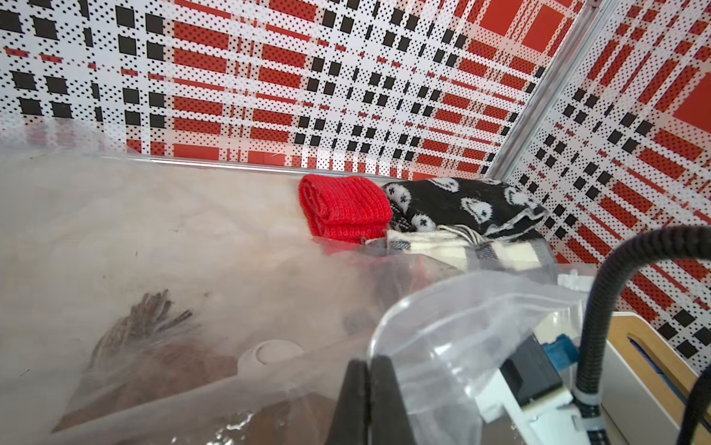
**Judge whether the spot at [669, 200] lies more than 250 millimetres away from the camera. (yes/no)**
Yes.

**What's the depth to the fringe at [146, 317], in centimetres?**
30.9 centimetres.

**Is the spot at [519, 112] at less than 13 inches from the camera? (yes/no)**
No.

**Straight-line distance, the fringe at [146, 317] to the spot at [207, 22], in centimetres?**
35.9 centimetres.

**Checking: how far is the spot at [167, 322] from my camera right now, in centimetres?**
31.2 centimetres.

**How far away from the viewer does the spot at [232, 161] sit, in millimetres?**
568 millimetres.

